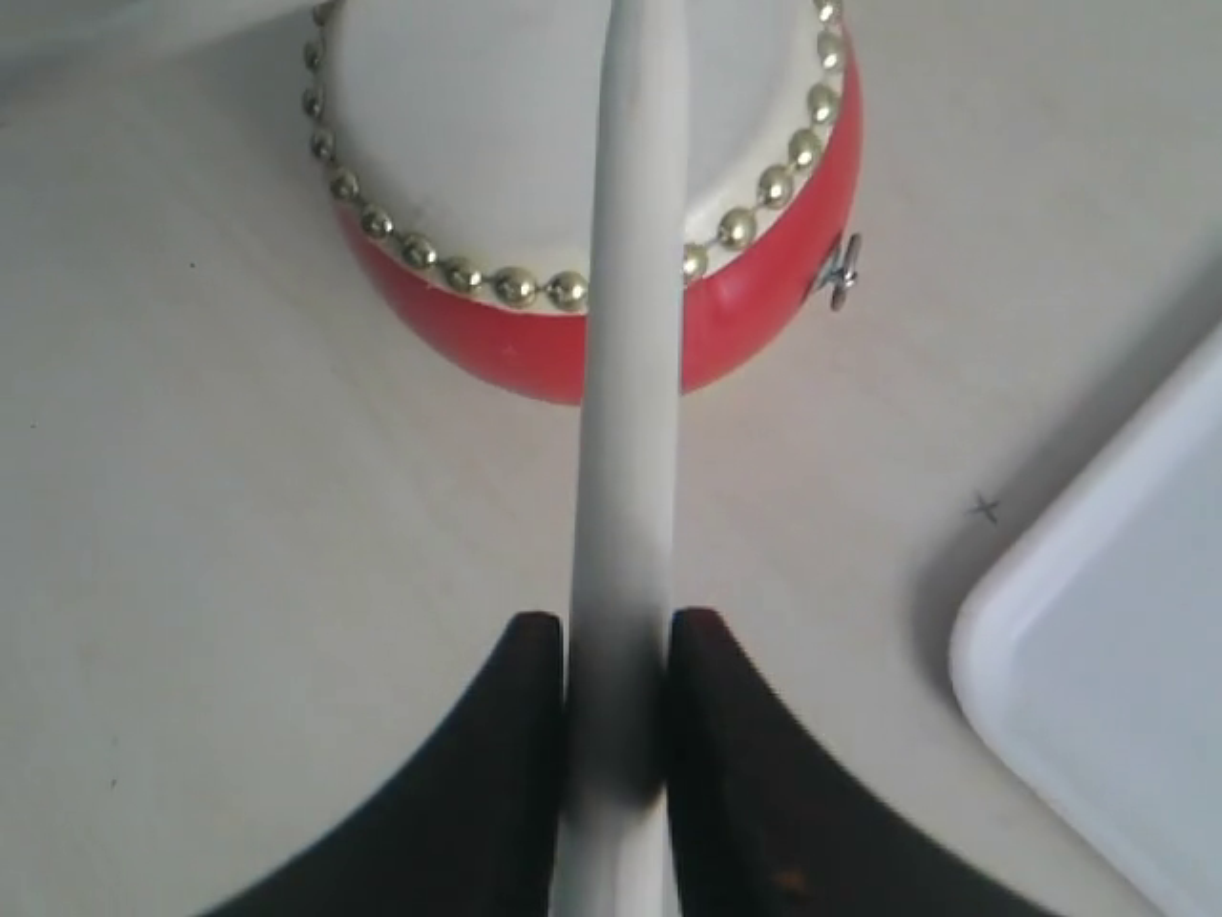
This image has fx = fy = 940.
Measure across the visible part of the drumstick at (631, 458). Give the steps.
Physical size ~ 1.1 cm
Edge pixels: (580, 456), (674, 461)
Size in pixels = sqrt((674 - 580)**2 + (461 - 456)**2) = 94 px
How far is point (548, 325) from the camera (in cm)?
21.3
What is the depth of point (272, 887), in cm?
6.2
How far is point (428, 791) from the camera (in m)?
0.076
